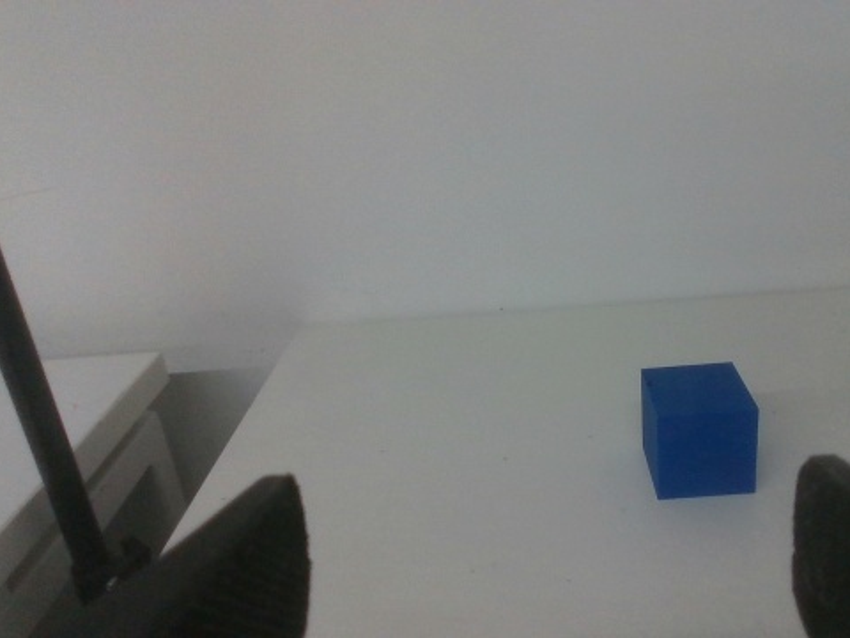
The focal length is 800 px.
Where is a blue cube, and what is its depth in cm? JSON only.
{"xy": [698, 406], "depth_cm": 40.7}
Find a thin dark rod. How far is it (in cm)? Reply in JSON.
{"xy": [2, 295], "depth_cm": 41.1}
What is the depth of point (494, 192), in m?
0.62
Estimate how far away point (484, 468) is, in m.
0.46
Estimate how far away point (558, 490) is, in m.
0.44
